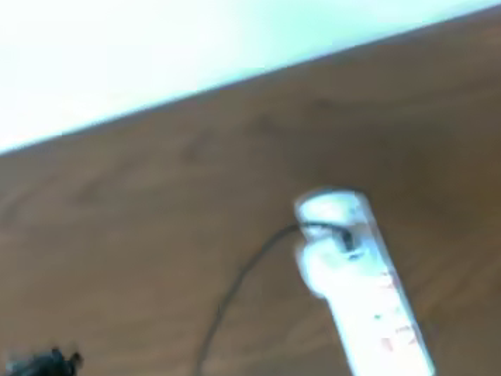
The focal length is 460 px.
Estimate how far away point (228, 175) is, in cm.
53.9
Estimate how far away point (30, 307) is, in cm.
49.8
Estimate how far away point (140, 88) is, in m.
0.568
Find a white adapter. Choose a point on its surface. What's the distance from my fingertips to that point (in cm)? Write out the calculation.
Where the fingertips would meet: pixel (282, 373), depth: about 9.5 cm
White adapter: pixel (351, 278), depth: about 41.3 cm
Ahead = object depth - fingertip depth = 41.3 - 9.5 = 31.8 cm
Right of the fingertips: about 6.2 cm
Down from the fingertips: about 3.0 cm
Distance = sqrt(ahead^2 + right^2 + down^2) = sqrt(31.8^2 + 6.2^2 + 3.0^2) = 32.5 cm
